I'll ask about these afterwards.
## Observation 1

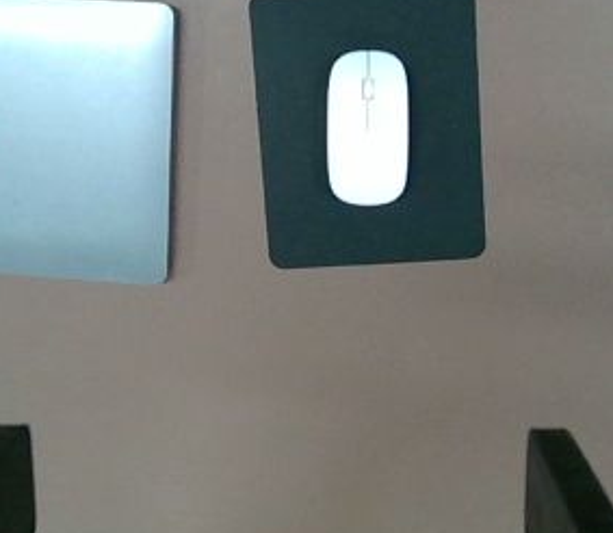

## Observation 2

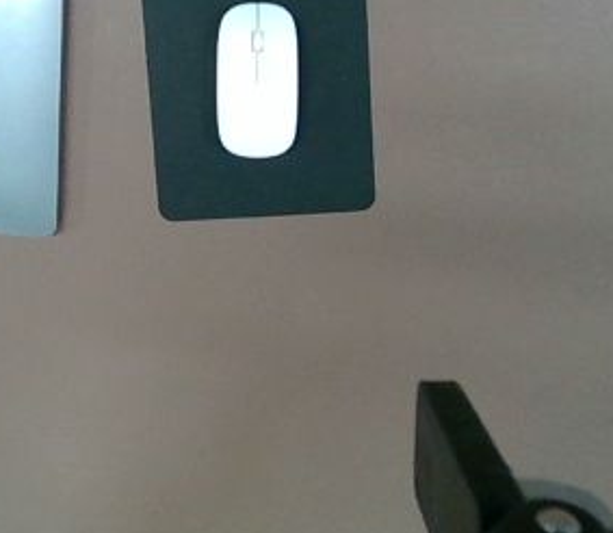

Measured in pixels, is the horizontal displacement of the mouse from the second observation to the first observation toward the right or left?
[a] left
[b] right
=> b
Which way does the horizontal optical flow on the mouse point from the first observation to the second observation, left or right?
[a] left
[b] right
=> a
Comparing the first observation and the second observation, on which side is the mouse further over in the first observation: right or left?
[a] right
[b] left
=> a
